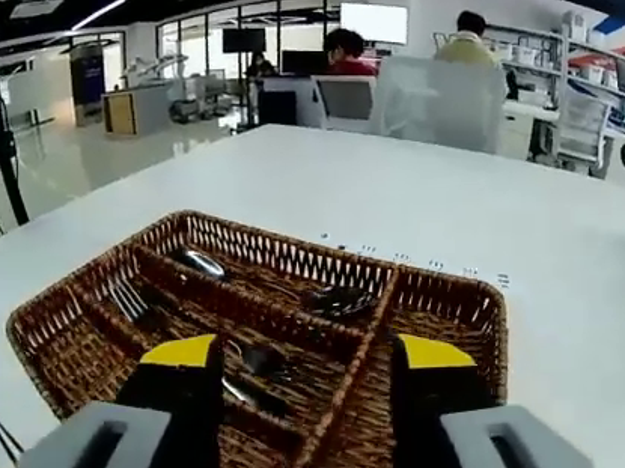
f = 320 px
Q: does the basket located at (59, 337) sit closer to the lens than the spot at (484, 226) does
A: yes
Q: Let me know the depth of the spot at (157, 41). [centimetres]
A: 470.7
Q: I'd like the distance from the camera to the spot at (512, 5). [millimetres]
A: 3048
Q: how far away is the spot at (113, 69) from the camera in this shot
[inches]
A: 177.8
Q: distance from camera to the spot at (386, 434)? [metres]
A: 0.179
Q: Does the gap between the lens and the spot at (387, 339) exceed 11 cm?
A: yes
